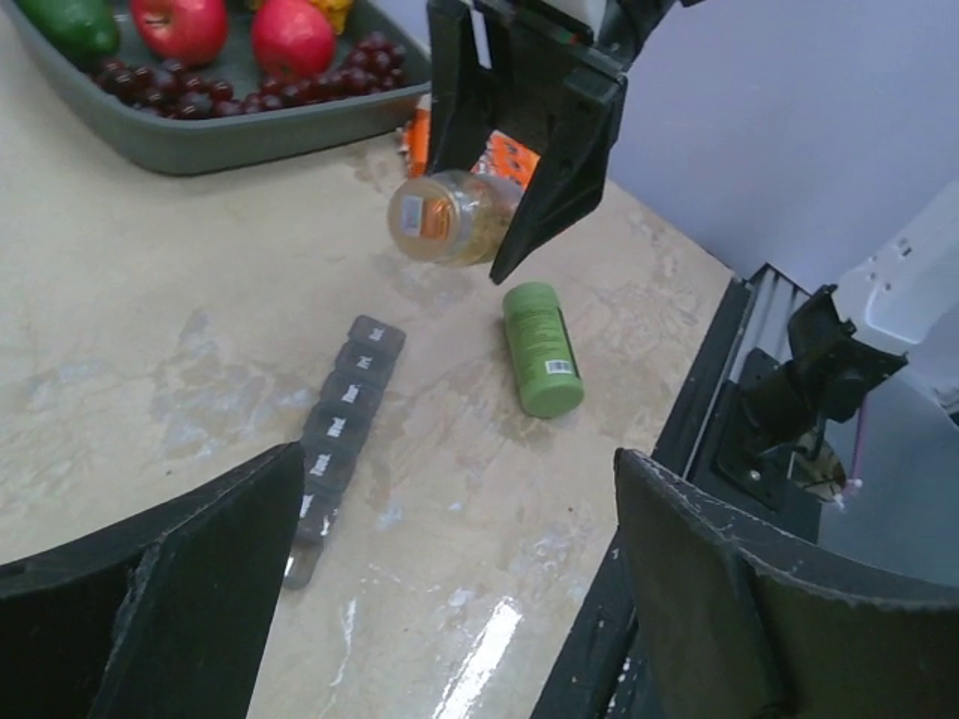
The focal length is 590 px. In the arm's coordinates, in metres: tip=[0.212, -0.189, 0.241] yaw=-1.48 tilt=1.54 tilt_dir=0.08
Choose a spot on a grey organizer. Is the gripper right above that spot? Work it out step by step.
Grey organizer: at (165, 146)
Going straight down, the gripper lands at: (324, 664)
Offset right in the image ≈ -0.185 m
Offset up in the image ≈ 0.331 m
Image right, in the arm's axes = (cos(yaw), sin(yaw)) = (cos(-1.48), sin(-1.48)) = (0.091, -0.996)
Image up, in the arm's axes = (-sin(yaw), cos(yaw)) = (0.996, 0.091)
Move = offset right × image right + offset up × image up = -0.185 × (0.091, -0.996) + 0.331 × (0.996, 0.091) = (0.313, 0.214) m
Target = tip + move = (0.212, -0.189) + (0.313, 0.214) = (0.525, 0.025) m
Length of the move = √(0.313² + 0.214²) = 0.379 m
Lined up (within 0.02 m)? 0.379 ≥ 0.02, so no
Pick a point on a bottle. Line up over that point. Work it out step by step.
Bottle: at (541, 351)
Going straight down, the gripper lands at: (324, 664)
Offset right in the image ≈ 0.122 m
Offset up in the image ≈ 0.225 m
Image right, in the arm's axes = (cos(yaw), sin(yaw)) = (cos(-1.48), sin(-1.48)) = (0.091, -0.996)
Image up, in the arm's axes = (-sin(yaw), cos(yaw)) = (0.996, 0.091)
Move = offset right × image right + offset up × image up = 0.122 × (0.091, -0.996) + 0.225 × (0.996, 0.091) = (0.235, -0.101) m
Target = tip + move = (0.212, -0.189) + (0.235, -0.101) = (0.447, -0.290) m
Length of the move = √(0.235² + (-0.101)²) = 0.256 m
Lined up already (within 0.02 m)? 0.256 ≥ 0.02, so no
